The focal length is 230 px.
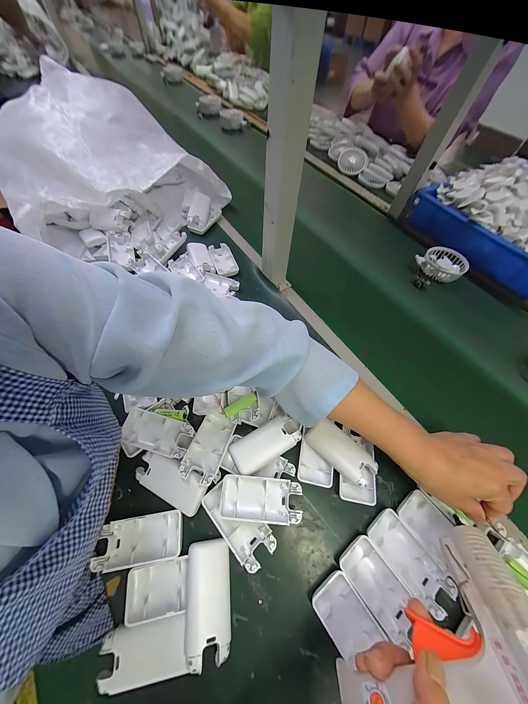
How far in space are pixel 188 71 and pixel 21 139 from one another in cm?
112.4

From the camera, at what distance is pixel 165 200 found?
0.625m

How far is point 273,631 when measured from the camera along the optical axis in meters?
0.246

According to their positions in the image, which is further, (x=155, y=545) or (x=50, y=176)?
(x=50, y=176)

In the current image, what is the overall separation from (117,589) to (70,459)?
17.5 cm

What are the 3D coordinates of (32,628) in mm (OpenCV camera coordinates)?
(-173, 206, 175)

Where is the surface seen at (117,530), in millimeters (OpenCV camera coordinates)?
(-174, 212, 279)

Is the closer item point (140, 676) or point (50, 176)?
point (140, 676)

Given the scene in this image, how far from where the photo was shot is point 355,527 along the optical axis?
288mm

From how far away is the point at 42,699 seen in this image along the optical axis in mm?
670

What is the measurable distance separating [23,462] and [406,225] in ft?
2.727

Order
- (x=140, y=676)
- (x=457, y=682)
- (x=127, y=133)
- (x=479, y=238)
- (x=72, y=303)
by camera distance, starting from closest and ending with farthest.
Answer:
(x=72, y=303)
(x=457, y=682)
(x=140, y=676)
(x=479, y=238)
(x=127, y=133)

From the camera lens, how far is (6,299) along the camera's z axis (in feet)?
0.423

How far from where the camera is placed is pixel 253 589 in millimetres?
260

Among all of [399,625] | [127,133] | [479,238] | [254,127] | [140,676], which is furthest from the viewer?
[254,127]

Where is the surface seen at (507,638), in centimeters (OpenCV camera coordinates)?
(18.6, 22.0, 18.0)

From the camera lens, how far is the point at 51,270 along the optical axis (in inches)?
5.79

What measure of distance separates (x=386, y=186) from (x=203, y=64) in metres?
1.212

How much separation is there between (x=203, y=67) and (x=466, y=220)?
152.5 centimetres

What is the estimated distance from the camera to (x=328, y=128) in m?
0.856

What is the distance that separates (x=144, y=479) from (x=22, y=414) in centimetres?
17.9

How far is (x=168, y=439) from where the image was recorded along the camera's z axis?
1.033 feet
